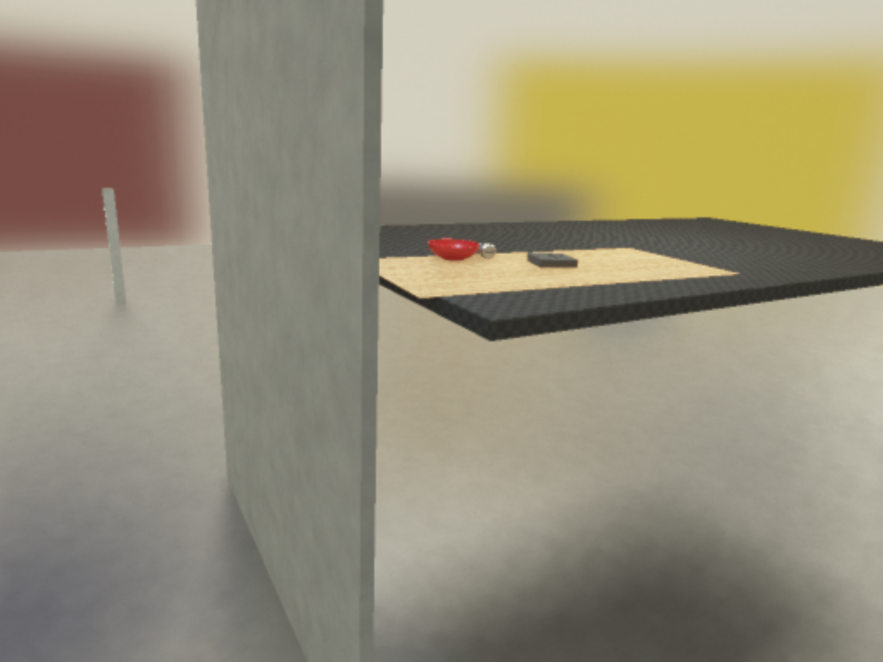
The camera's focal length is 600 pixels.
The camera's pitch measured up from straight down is 73 degrees.
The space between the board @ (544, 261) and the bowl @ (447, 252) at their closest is 10.1 centimeters.
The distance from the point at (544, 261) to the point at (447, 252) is 18.4 centimeters.
